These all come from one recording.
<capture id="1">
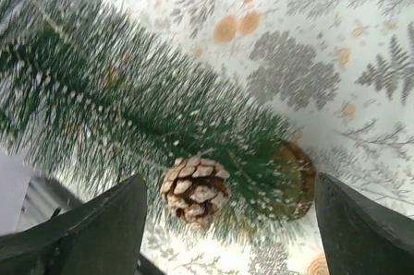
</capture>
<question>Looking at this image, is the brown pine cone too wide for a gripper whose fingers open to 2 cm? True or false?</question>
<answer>true</answer>
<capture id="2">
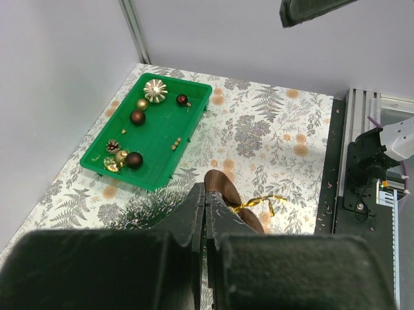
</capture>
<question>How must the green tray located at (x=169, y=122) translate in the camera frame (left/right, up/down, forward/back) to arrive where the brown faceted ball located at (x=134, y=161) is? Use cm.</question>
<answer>7.7 cm to the left / 11.9 cm down / 10.7 cm back</answer>
